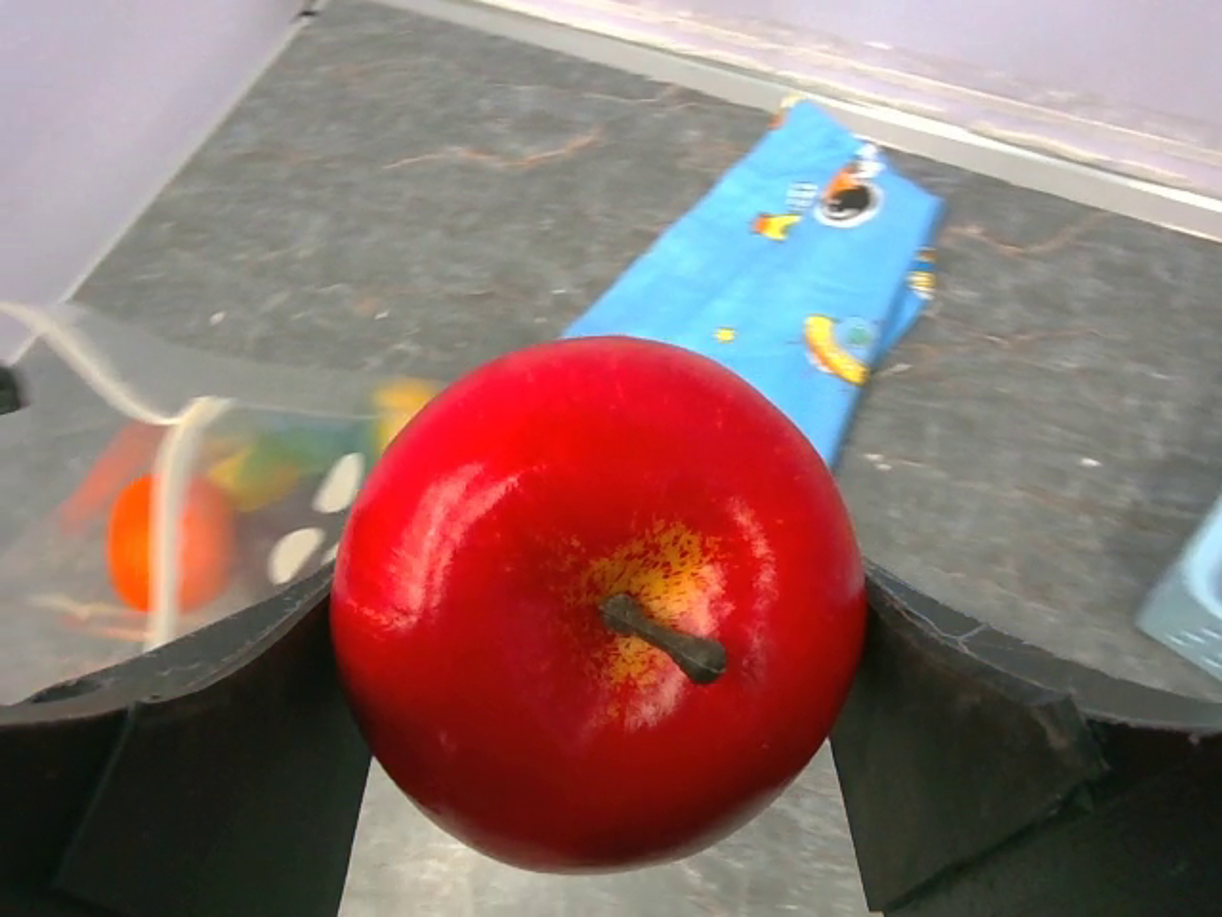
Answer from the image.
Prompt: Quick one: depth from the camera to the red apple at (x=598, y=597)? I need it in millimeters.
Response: 93

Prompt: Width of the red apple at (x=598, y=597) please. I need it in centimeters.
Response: 7.2

